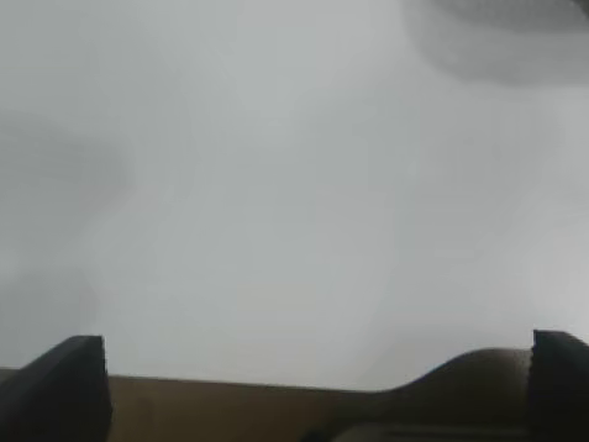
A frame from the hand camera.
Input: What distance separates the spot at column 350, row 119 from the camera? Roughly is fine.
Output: 314 mm.
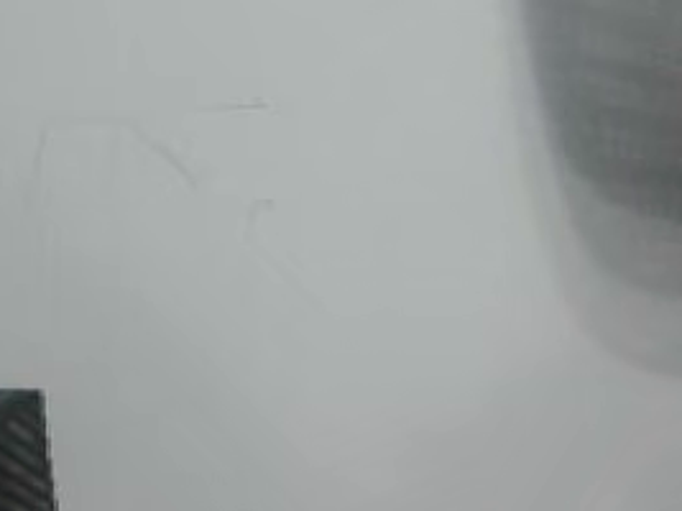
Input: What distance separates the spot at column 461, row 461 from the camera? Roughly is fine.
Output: 387 mm.
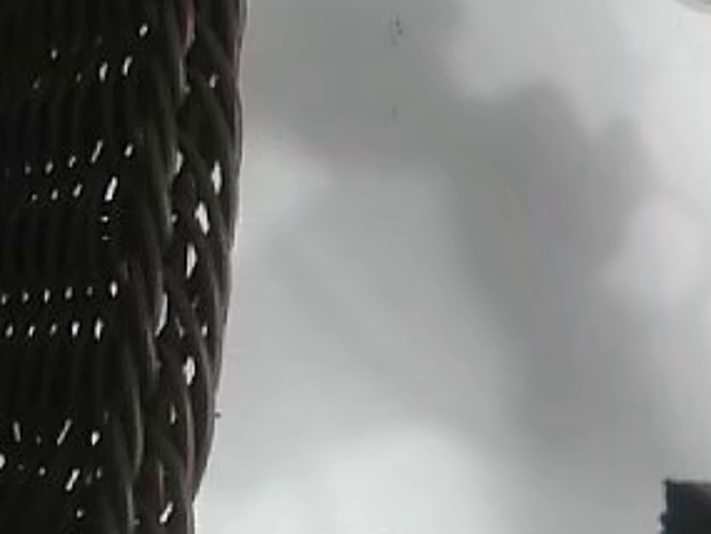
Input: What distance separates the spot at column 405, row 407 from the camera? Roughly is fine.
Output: 359 mm.
